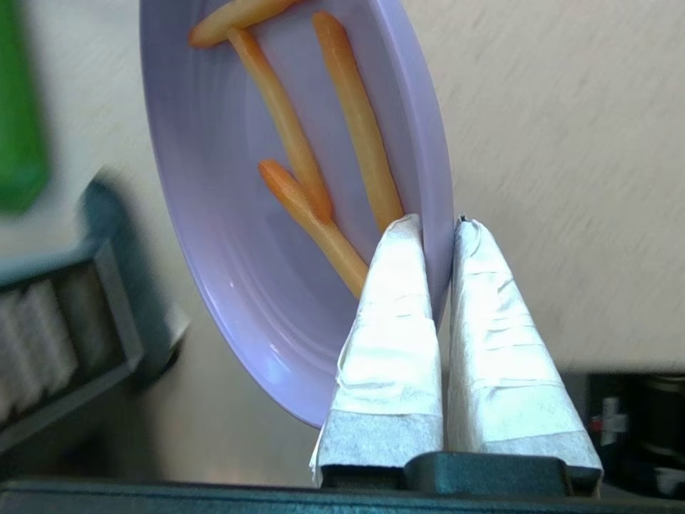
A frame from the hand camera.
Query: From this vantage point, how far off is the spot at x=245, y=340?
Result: 0.219 meters.
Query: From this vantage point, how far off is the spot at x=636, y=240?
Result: 0.242 meters.
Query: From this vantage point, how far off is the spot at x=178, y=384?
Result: 0.420 meters.
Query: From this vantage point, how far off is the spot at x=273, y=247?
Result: 0.220 meters.
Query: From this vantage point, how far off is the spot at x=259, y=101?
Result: 0.202 meters.
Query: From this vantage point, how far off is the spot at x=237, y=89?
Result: 0.209 meters.
